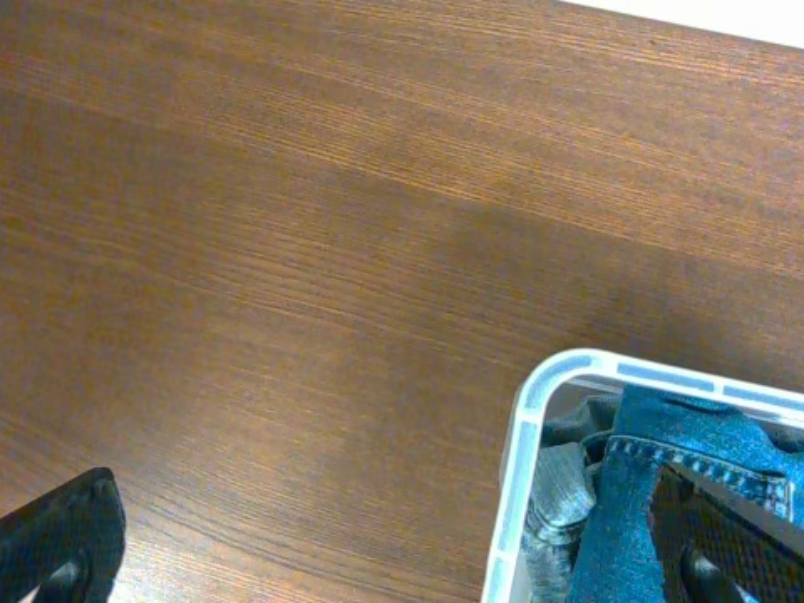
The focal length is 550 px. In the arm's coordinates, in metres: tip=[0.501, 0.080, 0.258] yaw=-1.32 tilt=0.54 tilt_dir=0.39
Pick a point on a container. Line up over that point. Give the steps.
Container: at (580, 374)
Going straight down, the gripper lands at: (420, 387)
Gap right in the picture ≈ 0.067 m
Gap up in the picture ≈ 0.016 m
Picture right, in the arm's axes = (cos(yaw), sin(yaw)) = (cos(-1.32), sin(-1.32)) = (0.248, -0.969)
Picture up, in the arm's axes = (-sin(yaw), cos(yaw)) = (0.969, 0.248)
Move = gap right * picture right + gap up * picture up = 0.067 * (0.248, -0.969) + 0.016 * (0.969, 0.248) = (0.032, -0.061) m
New position = tip + move = (0.501, 0.080) + (0.032, -0.061) = (0.533, 0.019) m
Length of the move = sqrt(0.032^2 + (-0.061)^2) = 0.069 m
Lined up already (within 0.02 m)? 0.069 >= 0.02, so no
